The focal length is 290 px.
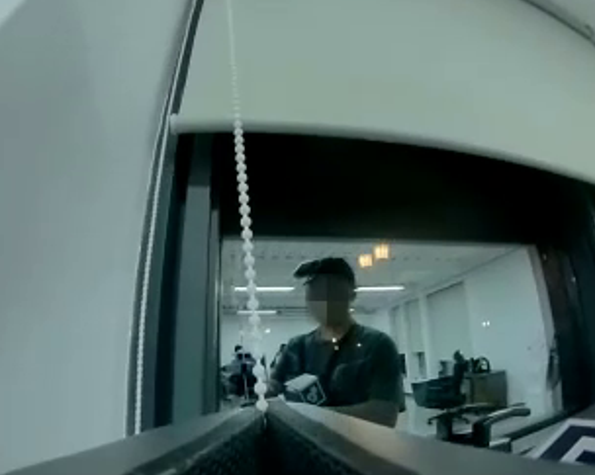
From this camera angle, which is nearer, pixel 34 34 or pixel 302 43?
pixel 34 34

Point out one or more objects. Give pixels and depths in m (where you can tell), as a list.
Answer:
- chain (245,210)
- window (451,317)
- blind (431,36): 0.482 m

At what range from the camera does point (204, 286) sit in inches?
12.25

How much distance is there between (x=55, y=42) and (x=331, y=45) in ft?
1.260

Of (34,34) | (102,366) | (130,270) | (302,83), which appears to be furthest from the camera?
(302,83)

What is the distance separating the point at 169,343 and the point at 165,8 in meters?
0.421

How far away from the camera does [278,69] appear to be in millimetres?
372

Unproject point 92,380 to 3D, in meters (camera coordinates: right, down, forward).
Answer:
(-0.148, 0.104, 0.168)

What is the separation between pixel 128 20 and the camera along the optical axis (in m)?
0.218

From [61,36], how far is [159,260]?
0.216m

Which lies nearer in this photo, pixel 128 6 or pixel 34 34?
pixel 34 34

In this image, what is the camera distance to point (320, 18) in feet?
1.456

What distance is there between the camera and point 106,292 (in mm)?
201

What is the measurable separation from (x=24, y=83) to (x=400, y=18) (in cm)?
60.9

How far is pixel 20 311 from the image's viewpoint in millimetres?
106

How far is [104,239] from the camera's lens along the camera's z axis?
0.662 ft

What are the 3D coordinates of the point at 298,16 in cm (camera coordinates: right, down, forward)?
(1.1, -36.9, 43.9)

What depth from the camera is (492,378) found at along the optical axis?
11.809ft
